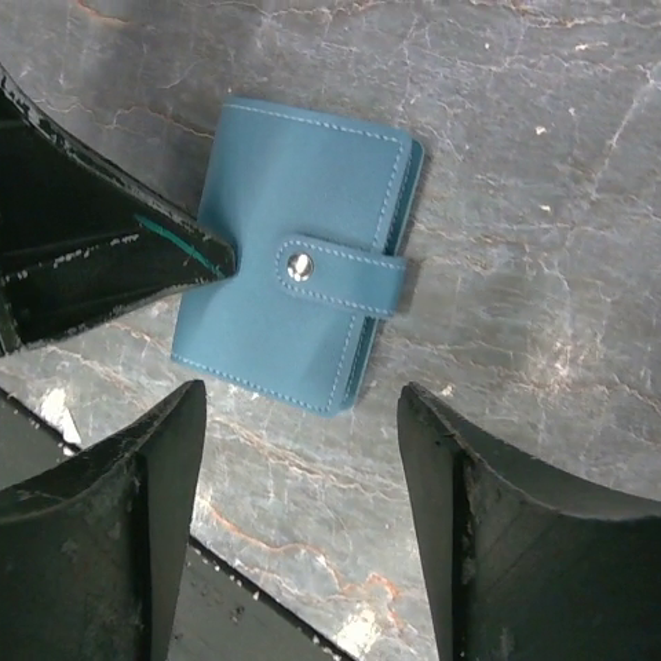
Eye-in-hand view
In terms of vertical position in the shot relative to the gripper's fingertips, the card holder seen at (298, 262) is further up.
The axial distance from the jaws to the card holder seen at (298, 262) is 6.0 cm.
